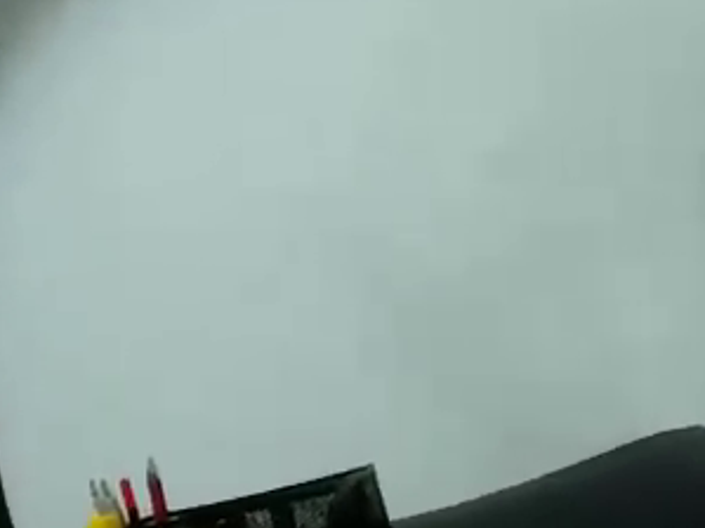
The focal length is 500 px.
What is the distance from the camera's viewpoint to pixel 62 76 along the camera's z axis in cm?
99.1

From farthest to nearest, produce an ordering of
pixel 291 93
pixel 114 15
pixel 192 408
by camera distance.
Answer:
pixel 114 15 > pixel 291 93 > pixel 192 408

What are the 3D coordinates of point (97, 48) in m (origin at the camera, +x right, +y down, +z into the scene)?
(-0.560, -0.516, 0.962)

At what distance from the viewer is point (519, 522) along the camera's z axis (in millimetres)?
381

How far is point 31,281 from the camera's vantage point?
0.876 m

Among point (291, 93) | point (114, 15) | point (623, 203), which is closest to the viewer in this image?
point (623, 203)

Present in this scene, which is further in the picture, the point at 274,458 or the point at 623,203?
the point at 274,458

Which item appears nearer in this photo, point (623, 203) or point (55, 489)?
point (623, 203)

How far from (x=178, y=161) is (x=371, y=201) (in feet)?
1.158

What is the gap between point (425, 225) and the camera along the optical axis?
64.3cm

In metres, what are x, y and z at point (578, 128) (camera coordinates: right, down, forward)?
(0.297, -0.185, 0.595)

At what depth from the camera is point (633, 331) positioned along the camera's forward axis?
53.2 cm

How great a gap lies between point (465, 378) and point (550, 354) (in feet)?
0.358

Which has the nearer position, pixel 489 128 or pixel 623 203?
pixel 623 203

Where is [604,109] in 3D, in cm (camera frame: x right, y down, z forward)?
(33.7, -21.5, 58.7)

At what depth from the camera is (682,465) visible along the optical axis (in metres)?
0.336

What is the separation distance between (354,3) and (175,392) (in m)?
0.689

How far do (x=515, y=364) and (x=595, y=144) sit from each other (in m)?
0.302

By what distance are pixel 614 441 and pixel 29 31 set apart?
1.659 m

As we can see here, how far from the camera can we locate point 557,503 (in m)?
0.393

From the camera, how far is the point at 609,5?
23.71 inches

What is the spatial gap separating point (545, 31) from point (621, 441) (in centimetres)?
55.9

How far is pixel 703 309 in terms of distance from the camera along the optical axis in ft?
1.651
